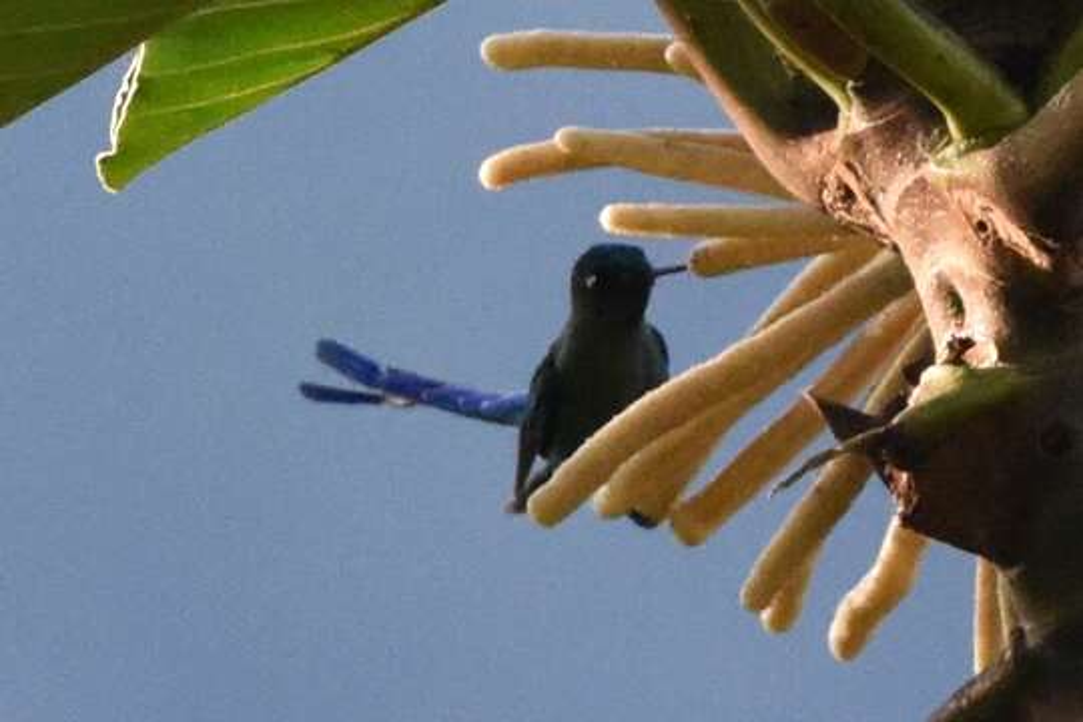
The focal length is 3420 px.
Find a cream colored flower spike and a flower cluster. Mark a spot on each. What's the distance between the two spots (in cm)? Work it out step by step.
Cream colored flower spike: at (578, 51), depth ~ 86.2 cm
Flower cluster: at (745, 368), depth ~ 78.4 cm
Offset in the image plane ~ 8.8 cm
Depth offset = 86.2 - 78.4 = 7.8 cm
Distance = sqrt(offset in the image plane**2 + depth offset**2) = sqrt(8.8**2 + 7.8**2) = 11.8 cm
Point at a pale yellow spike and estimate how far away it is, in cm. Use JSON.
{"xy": [720, 382], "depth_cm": 78.1}
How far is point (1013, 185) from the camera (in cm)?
62.8
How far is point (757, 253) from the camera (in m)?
0.855
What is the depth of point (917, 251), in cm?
65.5
